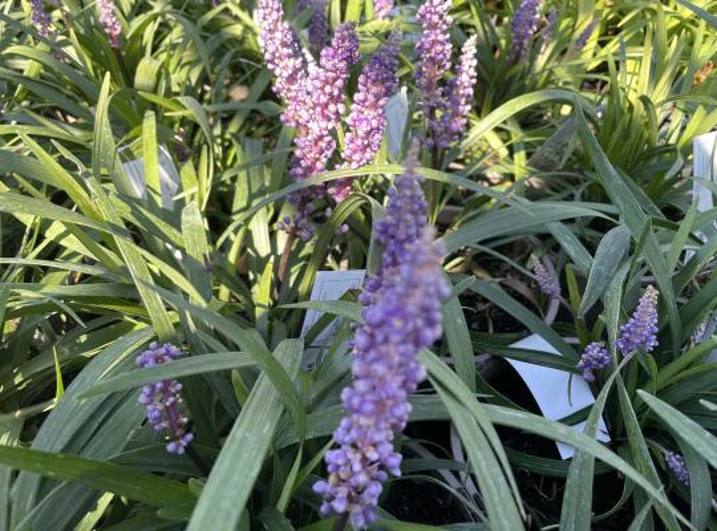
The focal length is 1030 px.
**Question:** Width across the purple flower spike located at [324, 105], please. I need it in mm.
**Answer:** Just about 22 millimetres.

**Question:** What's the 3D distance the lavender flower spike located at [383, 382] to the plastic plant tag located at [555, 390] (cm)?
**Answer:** My estimate is 26.4 centimetres.

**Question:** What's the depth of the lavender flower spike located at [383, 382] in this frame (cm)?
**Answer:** Estimated at 38.8 centimetres.

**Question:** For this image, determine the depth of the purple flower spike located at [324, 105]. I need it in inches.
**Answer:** Roughly 23.5 inches.

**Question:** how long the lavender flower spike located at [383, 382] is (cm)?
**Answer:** That's around 11.3 centimetres.

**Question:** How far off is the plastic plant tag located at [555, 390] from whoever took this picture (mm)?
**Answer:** The camera is 626 millimetres from the plastic plant tag located at [555, 390].

